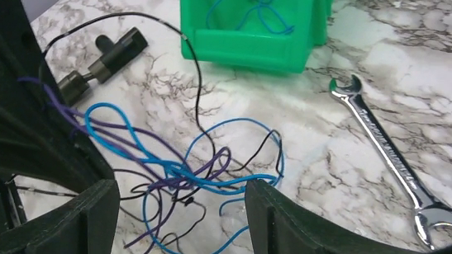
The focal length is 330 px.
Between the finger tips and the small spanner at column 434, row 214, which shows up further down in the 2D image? the small spanner at column 434, row 214
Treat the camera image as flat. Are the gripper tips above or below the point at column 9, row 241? above
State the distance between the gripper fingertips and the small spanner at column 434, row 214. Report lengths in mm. 162
